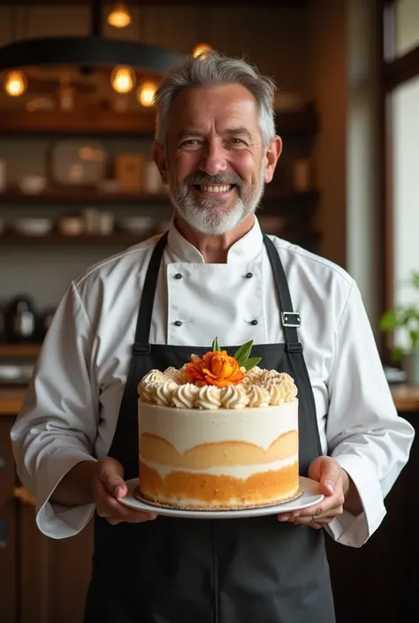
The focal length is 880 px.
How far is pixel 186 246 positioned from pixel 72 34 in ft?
15.2

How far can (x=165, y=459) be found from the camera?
1438 mm

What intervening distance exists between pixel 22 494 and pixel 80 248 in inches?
131

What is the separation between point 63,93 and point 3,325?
2170 millimetres

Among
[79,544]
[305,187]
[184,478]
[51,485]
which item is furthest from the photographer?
[305,187]

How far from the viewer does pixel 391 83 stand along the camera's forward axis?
16.2 feet

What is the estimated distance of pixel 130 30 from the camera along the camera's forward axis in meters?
6.08

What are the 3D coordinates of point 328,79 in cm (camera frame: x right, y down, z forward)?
(74, -144, 545)

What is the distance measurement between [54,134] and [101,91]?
0.44 meters

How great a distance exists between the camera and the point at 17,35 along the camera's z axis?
611 cm

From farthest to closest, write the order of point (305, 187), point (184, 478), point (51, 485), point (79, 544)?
1. point (305, 187)
2. point (79, 544)
3. point (51, 485)
4. point (184, 478)

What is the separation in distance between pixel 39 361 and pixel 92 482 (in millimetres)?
353

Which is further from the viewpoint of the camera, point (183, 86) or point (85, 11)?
point (85, 11)

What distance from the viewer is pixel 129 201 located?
6102 millimetres

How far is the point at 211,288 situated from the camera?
6.00 ft

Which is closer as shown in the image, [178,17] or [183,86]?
[183,86]

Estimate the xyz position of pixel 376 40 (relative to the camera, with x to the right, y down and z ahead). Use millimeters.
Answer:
(959, -1562, 5047)

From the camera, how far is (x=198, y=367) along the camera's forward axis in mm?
1446

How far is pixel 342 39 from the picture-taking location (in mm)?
5133

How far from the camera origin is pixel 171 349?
1.73m

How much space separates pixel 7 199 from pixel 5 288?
0.67 metres

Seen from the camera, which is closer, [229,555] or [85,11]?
[229,555]

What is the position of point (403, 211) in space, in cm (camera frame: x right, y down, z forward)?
(110, -57, 499)
